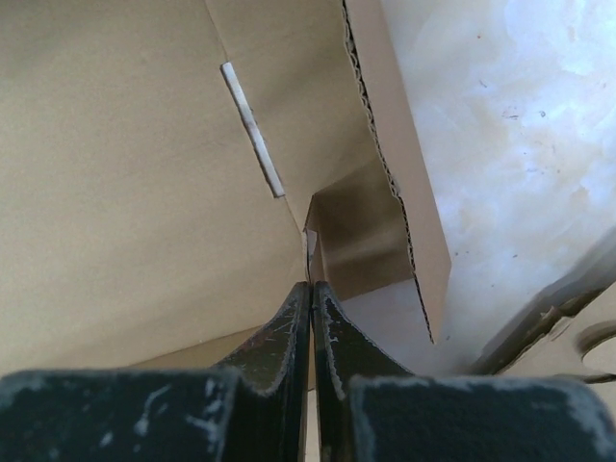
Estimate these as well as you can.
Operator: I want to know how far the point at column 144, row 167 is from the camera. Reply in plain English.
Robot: The camera sees the point at column 144, row 167 at a depth of 18.8 centimetres.
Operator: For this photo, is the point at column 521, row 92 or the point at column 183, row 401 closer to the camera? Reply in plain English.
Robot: For the point at column 521, row 92 versus the point at column 183, row 401, closer to the camera is the point at column 183, row 401.
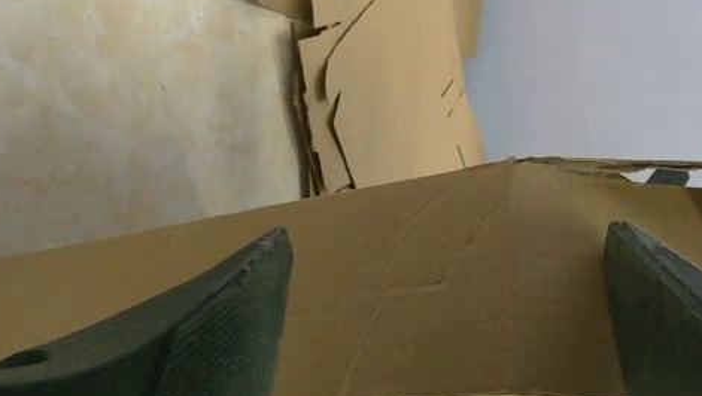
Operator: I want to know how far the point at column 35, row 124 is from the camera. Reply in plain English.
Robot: The camera sees the point at column 35, row 124 at a depth of 33.5 centimetres.
